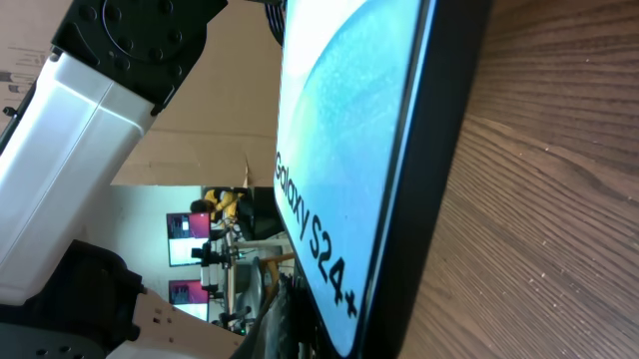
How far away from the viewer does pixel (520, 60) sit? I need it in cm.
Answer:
Approximately 23.9 centimeters
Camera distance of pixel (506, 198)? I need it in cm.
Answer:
Approximately 24.9 centimeters
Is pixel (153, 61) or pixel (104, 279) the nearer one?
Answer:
Pixel (153, 61)
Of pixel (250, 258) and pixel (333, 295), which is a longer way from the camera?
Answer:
Pixel (250, 258)
